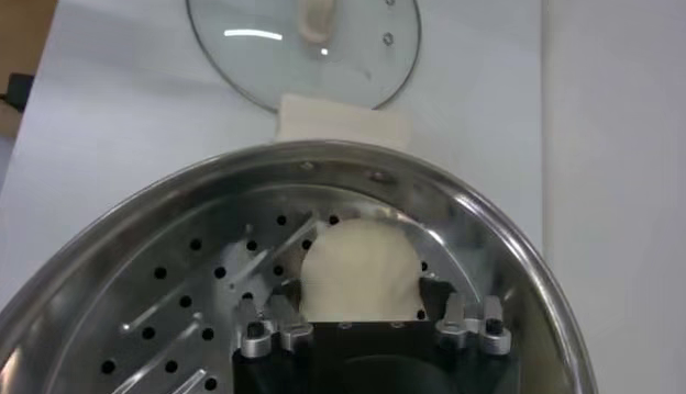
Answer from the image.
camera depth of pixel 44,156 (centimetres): 33.6
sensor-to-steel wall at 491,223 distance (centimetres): 20.1
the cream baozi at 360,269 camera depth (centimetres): 23.6
